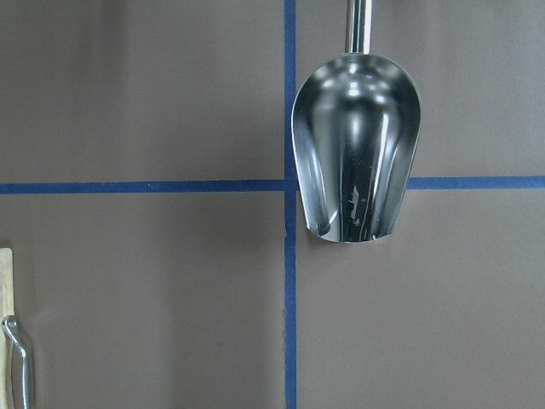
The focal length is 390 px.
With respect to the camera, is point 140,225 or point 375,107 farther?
point 140,225

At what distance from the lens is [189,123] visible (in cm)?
35.4

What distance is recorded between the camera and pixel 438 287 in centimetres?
33.1

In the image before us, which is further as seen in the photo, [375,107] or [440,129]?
[440,129]

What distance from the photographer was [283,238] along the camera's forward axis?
1.129ft

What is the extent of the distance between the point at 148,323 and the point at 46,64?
258 mm

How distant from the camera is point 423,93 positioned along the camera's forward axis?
0.334 metres

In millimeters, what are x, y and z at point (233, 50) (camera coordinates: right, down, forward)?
(-35, -136, 351)

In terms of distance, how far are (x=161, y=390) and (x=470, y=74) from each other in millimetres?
384

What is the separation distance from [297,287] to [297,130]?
0.442 ft

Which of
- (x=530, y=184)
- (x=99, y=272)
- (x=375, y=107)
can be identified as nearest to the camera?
(x=375, y=107)

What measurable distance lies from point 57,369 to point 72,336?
1.33 inches

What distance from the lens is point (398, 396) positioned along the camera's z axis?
333 millimetres

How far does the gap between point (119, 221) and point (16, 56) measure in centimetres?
18.6

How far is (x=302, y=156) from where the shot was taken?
1.017 feet

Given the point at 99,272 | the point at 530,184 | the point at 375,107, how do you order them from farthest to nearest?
the point at 99,272
the point at 530,184
the point at 375,107

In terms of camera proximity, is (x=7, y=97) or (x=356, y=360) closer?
(x=356, y=360)

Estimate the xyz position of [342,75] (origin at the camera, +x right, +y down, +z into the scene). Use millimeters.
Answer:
(51, -95, 293)

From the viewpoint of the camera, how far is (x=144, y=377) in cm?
35.4

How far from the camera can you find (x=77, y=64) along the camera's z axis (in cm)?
36.4

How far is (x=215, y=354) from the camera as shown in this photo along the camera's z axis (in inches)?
13.71

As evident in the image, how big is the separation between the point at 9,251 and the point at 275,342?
0.851 ft

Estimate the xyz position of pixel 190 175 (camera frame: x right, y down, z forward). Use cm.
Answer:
(-7.5, -2.5, 35.3)
